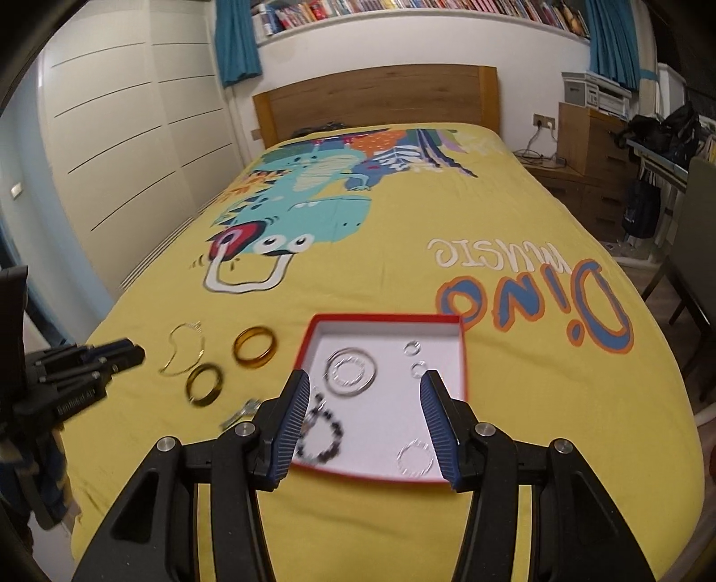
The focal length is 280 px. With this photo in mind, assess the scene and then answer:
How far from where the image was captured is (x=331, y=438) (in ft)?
0.95

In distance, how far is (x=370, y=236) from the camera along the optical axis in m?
0.58

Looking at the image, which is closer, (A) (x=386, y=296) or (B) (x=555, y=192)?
(A) (x=386, y=296)

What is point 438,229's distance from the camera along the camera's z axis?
57.5cm

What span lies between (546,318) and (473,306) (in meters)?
0.12

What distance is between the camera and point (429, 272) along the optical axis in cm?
46.5

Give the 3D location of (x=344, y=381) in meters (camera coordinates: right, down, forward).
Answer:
(-0.026, 0.096, 0.341)

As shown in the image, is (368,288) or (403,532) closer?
(403,532)

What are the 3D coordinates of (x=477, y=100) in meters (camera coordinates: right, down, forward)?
(0.673, -1.228, 1.204)

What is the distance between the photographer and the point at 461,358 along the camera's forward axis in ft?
1.05

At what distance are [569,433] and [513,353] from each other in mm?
133

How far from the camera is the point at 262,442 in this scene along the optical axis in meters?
0.07

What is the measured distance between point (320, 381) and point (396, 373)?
99 mm

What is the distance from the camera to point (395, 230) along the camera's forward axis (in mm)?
588

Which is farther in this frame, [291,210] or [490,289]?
[291,210]

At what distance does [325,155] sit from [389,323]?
114.8cm

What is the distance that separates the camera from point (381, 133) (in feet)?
3.93
